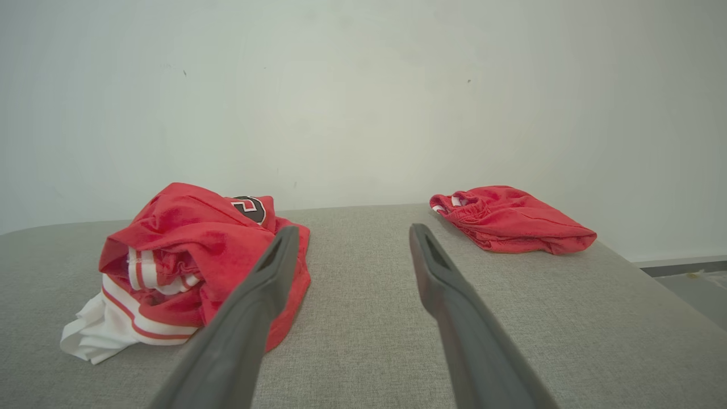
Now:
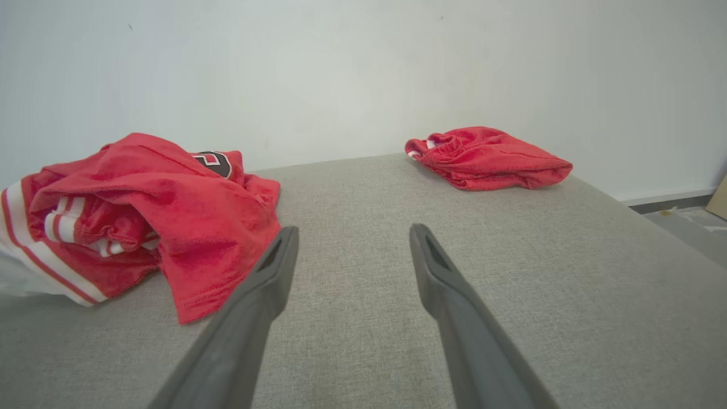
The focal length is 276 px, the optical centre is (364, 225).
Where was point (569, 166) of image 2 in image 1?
[593, 235]
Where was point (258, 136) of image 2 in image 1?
[289, 177]
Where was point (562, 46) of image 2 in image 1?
[584, 111]
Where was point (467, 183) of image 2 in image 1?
[491, 244]
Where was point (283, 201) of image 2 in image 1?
[312, 248]
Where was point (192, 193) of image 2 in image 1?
[239, 246]
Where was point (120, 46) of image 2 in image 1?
[175, 90]
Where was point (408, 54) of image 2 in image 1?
[436, 112]
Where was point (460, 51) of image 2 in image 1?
[485, 112]
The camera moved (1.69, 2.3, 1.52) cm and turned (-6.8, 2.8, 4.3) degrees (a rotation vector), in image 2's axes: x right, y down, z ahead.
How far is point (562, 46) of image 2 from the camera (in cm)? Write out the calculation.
In image 1: (584, 111)
Lens distortion: too large to triangulate
Depth by eye ≈ 55.7 cm
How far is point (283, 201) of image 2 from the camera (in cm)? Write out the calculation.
In image 1: (312, 248)
Lens distortion: small
Without the rotation = (312, 248) rotated by (6.8, -2.8, -4.3) degrees = (299, 220)
Parallax in y = 220 - 201 = 19 px
Pixels from centre = 220 - 225 = -5 px
Depth = (focal length × move down - pixels from centre × move ahead) / parallax = (276 × 2.3 - (-5) × 1.52) / 19 = (634.8 - (-7.6)) / 19 = 642.4 / 19 = 33.8 cm
